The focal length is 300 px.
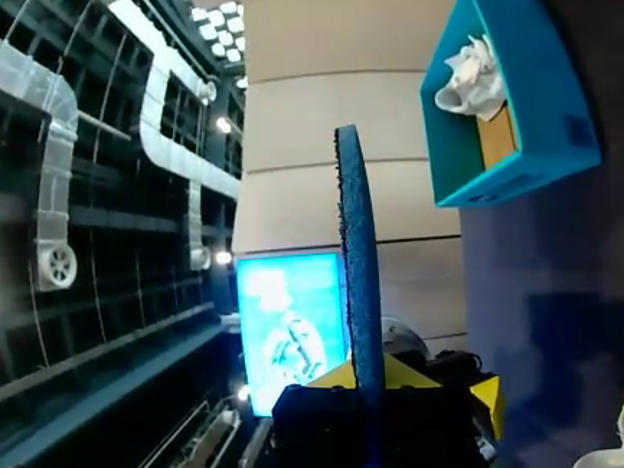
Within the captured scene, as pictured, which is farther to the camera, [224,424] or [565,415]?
[224,424]

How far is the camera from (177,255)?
5433 millimetres

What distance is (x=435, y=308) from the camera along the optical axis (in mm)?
1889

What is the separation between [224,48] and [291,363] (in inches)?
216.69

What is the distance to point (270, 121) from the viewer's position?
225.8cm

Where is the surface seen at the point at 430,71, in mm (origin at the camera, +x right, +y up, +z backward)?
(235, 354, -546)

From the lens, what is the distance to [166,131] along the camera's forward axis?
470.7cm

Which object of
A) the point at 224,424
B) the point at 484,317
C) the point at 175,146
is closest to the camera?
the point at 484,317

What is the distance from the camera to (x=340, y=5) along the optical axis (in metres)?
1.867

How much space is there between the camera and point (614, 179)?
22.4 cm

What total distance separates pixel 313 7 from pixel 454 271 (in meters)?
2.255

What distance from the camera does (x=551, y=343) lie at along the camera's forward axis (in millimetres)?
373

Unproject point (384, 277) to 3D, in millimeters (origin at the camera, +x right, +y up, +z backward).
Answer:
(455, -276, -1881)

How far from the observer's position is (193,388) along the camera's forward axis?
5.050 metres

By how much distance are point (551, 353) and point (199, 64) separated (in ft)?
21.388

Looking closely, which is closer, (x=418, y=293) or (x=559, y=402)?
(x=559, y=402)

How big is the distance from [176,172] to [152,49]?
82.90 inches
